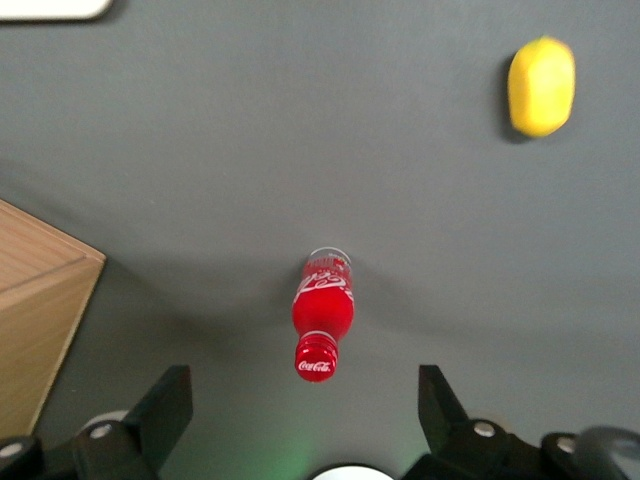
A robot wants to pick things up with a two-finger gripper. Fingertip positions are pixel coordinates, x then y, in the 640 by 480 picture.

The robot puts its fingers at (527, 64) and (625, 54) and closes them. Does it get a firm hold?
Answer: No

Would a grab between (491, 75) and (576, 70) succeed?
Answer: Yes

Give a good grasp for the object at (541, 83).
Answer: [[486, 105], [579, 96]]

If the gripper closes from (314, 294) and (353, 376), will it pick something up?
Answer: Yes

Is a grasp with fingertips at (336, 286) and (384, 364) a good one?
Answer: No

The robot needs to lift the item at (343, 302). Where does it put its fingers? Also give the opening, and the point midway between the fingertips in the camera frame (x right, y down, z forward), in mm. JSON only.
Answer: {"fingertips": [[281, 352], [353, 325]], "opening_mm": 55, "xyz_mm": [-5, 69, 269]}

